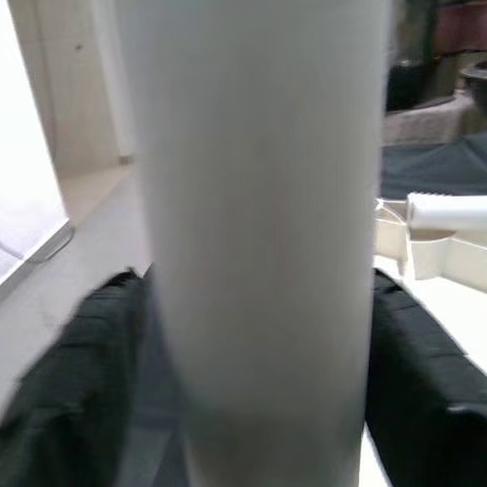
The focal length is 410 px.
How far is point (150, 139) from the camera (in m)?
0.062
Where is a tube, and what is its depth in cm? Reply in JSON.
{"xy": [256, 234], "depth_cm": 6.0}
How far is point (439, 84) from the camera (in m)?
0.907
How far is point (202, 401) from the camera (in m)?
0.074
